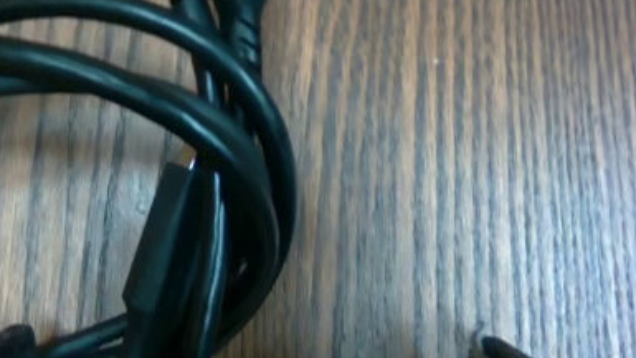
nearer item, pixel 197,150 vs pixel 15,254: Pixel 197,150
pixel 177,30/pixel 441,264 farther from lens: Pixel 441,264
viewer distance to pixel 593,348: 0.12 m
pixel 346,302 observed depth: 0.11 m
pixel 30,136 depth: 0.10 m
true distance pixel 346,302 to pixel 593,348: 0.05 m
